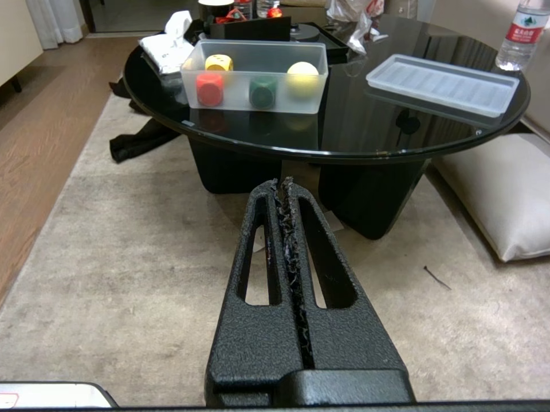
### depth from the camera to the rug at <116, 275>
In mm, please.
899 mm

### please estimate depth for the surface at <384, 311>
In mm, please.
867 mm

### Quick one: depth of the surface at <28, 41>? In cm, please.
165.2 cm

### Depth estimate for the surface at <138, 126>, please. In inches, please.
57.2 in

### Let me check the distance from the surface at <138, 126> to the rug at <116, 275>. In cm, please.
75.6 cm

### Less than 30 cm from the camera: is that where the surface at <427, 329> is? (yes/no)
No

